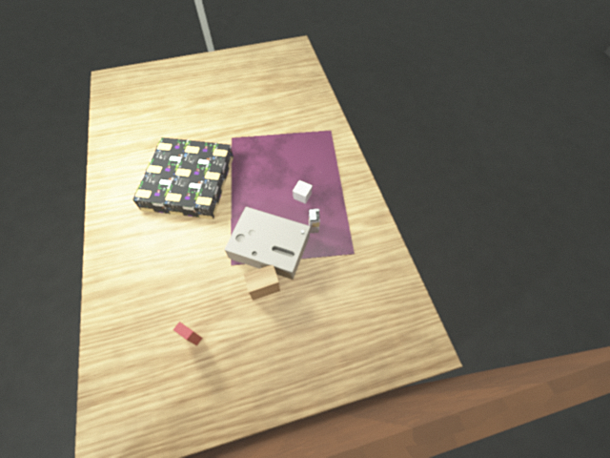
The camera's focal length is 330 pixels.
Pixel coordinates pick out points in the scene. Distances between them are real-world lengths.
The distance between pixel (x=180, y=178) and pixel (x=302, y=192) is 313 millimetres.
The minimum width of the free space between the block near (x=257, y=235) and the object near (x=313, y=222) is 7 millimetres.
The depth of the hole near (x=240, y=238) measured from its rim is 8 millimetres.
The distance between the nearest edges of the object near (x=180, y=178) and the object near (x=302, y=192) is 191 millimetres.
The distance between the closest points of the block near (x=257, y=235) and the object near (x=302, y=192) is 87 millimetres.
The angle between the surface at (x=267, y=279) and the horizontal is 1 deg.
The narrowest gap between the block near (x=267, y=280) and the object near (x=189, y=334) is 128 millimetres.
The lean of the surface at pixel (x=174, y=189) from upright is 90 deg.
